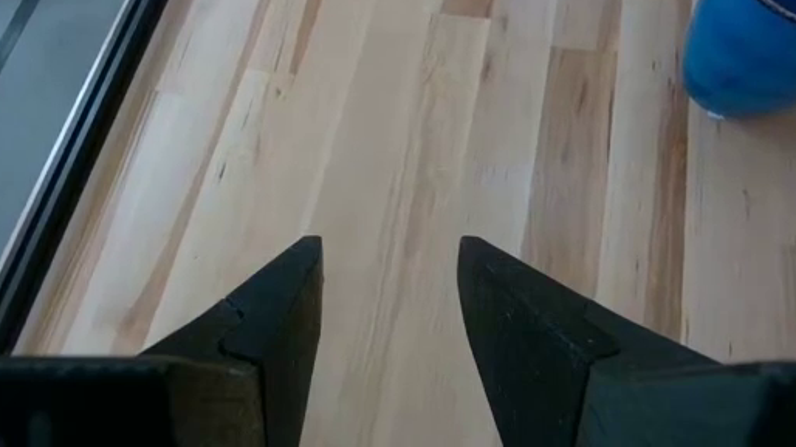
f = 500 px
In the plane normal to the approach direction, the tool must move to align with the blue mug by 194 mm right and 23 mm up.
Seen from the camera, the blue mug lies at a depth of 247 mm.
